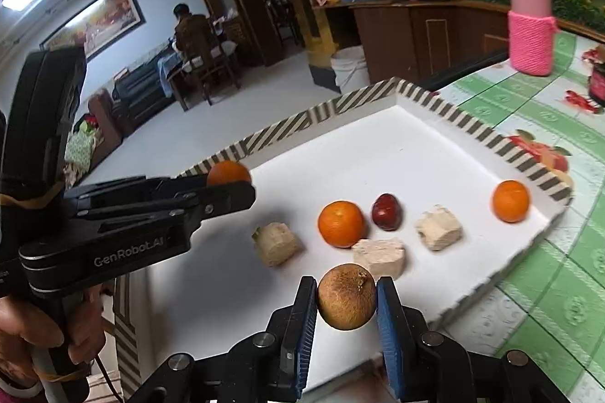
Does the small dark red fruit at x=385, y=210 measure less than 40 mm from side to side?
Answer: yep
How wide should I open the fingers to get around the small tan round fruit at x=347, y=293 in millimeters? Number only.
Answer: 24
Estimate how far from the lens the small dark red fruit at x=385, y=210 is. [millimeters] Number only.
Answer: 195
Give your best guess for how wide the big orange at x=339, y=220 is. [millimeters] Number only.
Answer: 31
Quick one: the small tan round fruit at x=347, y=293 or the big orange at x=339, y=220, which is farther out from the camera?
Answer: big orange
